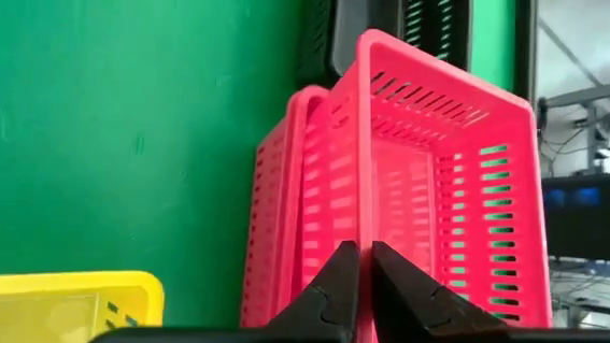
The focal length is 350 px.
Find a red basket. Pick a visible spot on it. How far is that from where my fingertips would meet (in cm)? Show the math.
Where the fingertips would meet: pixel (362, 253), depth ≈ 10.9 cm
Red basket: pixel (420, 171), depth ≈ 19.5 cm
Ahead = object depth - fingertip depth = 19.5 - 10.9 = 8.6 cm
Right of the fingertips ≈ 4.0 cm
Down from the fingertips ≈ -3.1 cm
Straight-line distance = √(ahead² + right² + down²) = √(8.6² + 4.0² + (-3.1)²) = 10.0 cm
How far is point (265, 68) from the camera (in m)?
0.197
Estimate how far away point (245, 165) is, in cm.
18.8
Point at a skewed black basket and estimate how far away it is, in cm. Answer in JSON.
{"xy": [429, 23], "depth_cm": 24.2}
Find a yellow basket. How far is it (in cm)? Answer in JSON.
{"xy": [47, 311], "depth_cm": 13.4}
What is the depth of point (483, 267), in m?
0.173
